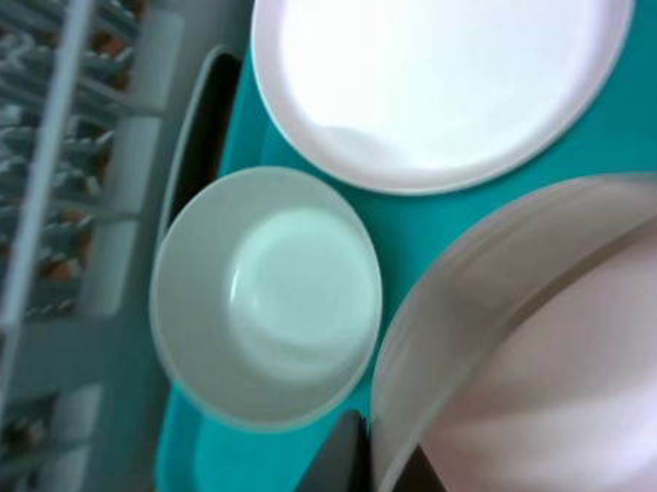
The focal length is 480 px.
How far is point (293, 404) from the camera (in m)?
0.225
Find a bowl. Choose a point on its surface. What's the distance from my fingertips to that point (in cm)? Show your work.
Where the fingertips would meet: pixel (368, 437), depth ≈ 9.5 cm
Bowl: pixel (266, 300), depth ≈ 27.1 cm
Forward = object depth - fingertip depth = 27.1 - 9.5 = 17.6 cm
Right of the fingertips ≈ -5.8 cm
Down from the fingertips ≈ -1.3 cm
Straight-line distance = √(forward² + right² + down²) = √(17.6² + (-5.8)² + (-1.3)²) = 18.6 cm
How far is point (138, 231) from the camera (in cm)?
24.4
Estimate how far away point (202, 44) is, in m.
0.257
